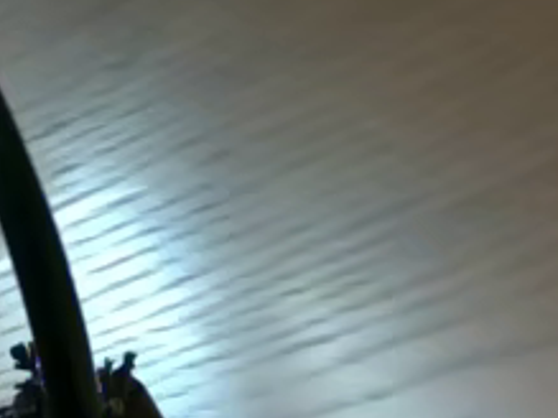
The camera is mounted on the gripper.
Q1. Give the depth of point column 67, row 220 relative to the camera.
A) 19.8 centimeters B) 12.4 centimeters C) 7.7 centimeters
A1. A

Q2. Where along the depth axis is point column 304, row 299, counting from the camera?
A) 13.7 centimeters B) 22.0 centimeters
A2. B

Q3. how far away is point column 368, row 215 from the camera in this shot
A) 44.9 centimeters B) 21.2 centimeters
A3. B

Q4. I'd like the distance from the camera to point column 493, row 141.
A) 43.0 centimeters B) 89.1 centimeters C) 20.8 centimeters
A4. C

Q5. Camera-to-point column 533, row 279 range?
A) 22.9 centimeters B) 34.3 centimeters C) 15.2 centimeters D) 10.2 centimeters
A5. A

Q6. Find the depth of point column 115, row 363.
A) 6.5 centimeters B) 3.5 centimeters C) 22.0 centimeters D) 11.9 centimeters
A6. C

